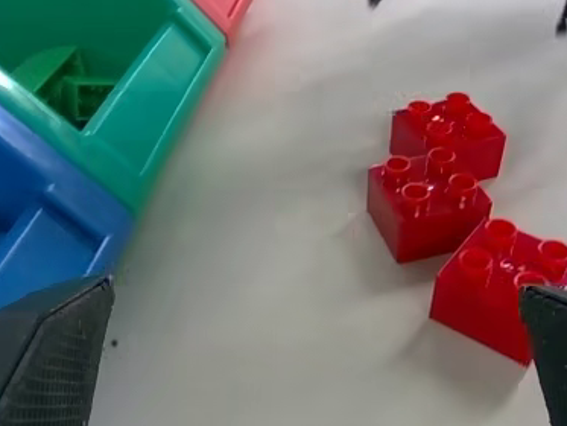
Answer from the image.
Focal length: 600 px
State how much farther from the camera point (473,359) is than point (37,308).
It's 10.4 centimetres farther away.
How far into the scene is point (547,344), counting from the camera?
I'd say 9.3 centimetres.
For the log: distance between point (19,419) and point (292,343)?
Somewhere around 13.7 centimetres.
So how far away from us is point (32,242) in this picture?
Roughly 15.8 centimetres from the viewpoint.
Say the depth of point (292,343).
19.5 centimetres or so.
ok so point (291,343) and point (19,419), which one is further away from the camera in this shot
Looks like point (291,343).
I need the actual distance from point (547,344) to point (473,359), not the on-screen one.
approx 9.4 centimetres
